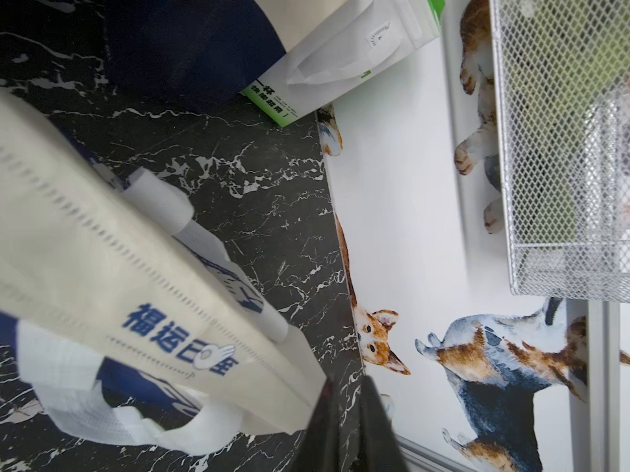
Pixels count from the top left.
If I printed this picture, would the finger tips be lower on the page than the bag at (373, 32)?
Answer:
Yes.
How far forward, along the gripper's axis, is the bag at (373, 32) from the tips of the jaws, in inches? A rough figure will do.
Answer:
Close to 11 inches.
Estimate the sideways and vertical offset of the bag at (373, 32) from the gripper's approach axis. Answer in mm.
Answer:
It's 21 millimeters to the right and 146 millimeters up.
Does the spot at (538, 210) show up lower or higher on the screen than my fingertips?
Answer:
In the picture, the spot at (538, 210) appears higher than the fingertips.
